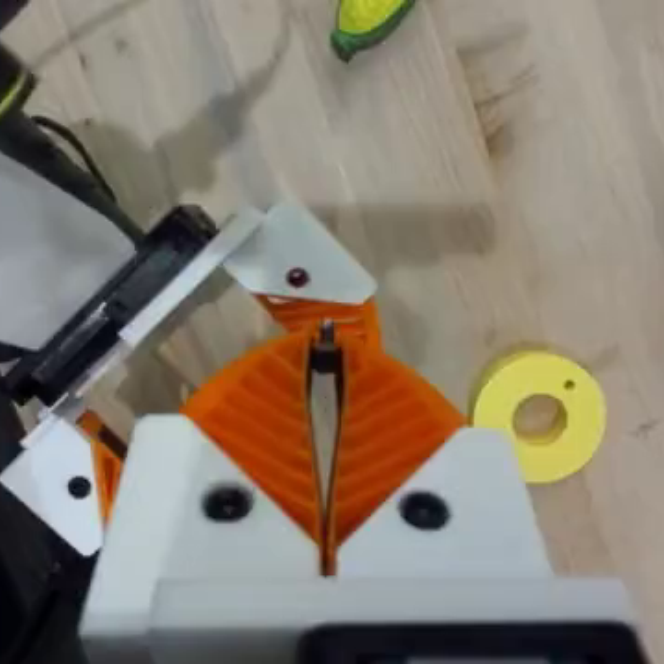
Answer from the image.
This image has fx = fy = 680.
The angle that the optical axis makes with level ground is 80°.
